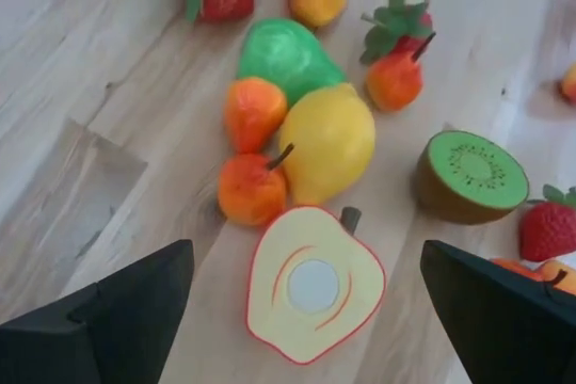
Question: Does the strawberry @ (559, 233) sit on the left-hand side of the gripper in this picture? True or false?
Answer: false

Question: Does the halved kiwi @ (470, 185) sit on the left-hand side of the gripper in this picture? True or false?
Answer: false

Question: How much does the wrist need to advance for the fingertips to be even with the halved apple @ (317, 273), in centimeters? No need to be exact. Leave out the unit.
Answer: 2

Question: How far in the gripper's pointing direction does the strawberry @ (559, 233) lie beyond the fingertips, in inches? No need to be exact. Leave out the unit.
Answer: 3

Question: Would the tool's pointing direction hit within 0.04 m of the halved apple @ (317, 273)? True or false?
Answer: true

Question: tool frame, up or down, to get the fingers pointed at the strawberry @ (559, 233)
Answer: down

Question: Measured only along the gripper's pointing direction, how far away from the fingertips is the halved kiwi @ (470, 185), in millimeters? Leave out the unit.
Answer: 56

